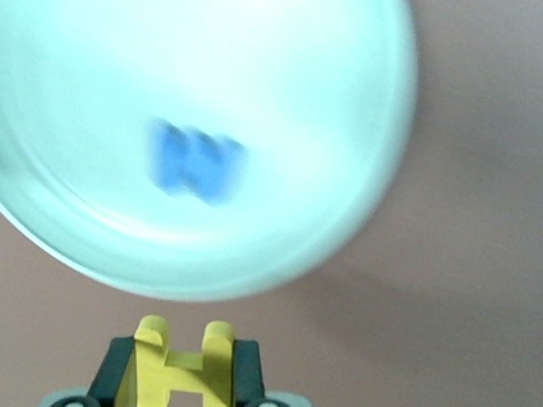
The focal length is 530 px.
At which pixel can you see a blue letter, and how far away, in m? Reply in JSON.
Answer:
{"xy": [197, 160], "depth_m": 0.233}

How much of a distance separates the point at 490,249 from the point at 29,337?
0.852ft

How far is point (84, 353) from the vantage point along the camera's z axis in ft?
1.006

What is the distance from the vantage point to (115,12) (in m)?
0.216

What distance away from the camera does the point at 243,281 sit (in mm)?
239

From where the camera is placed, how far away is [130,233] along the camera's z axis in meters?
0.254

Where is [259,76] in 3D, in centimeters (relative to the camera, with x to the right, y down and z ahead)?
(-0.5, -5.4, 22.1)

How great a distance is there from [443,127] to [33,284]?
231mm

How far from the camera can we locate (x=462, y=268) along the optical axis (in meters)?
0.251

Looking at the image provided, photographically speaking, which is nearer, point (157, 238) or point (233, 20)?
point (233, 20)

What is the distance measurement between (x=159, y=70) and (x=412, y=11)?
106 mm

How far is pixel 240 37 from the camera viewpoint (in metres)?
0.215

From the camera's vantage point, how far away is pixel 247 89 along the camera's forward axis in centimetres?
22.4

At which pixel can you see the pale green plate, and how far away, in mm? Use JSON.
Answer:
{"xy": [23, 195], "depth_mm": 247}

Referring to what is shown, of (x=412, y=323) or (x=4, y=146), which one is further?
(x=412, y=323)

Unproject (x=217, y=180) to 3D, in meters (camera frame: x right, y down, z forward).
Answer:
(-0.025, -0.011, 0.237)

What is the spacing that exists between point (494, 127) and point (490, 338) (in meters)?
0.106

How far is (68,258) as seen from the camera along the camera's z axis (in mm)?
245

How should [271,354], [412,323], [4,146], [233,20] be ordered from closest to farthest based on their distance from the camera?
1. [233,20]
2. [4,146]
3. [412,323]
4. [271,354]
